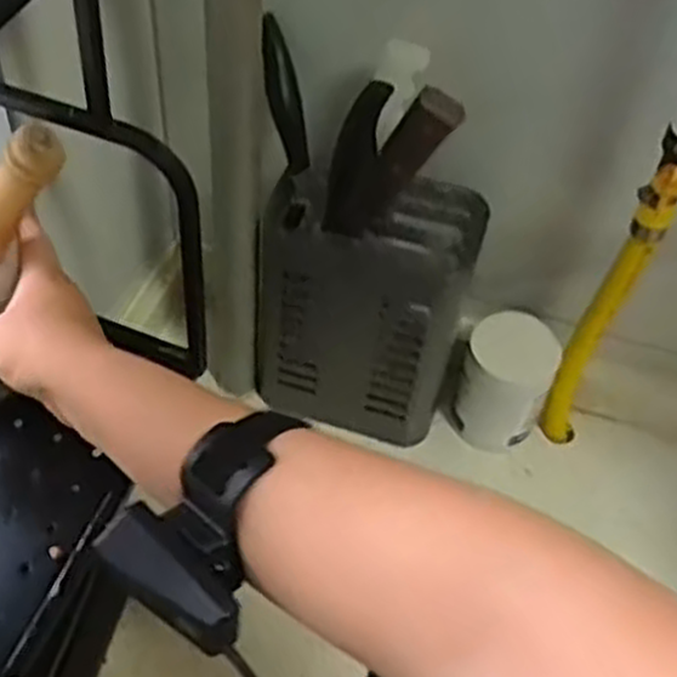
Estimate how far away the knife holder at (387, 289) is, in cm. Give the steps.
Edge pixels: (420, 176), (350, 431)
True span ≈ 20.6 cm
Span in pixels = √((420 − 350)² + (431 − 176)²) = 264 px
Focal length ≈ 940 px
Depth = focal length × true span / span in pixels = 940 × 20.6 / 264 = 73.3 cm
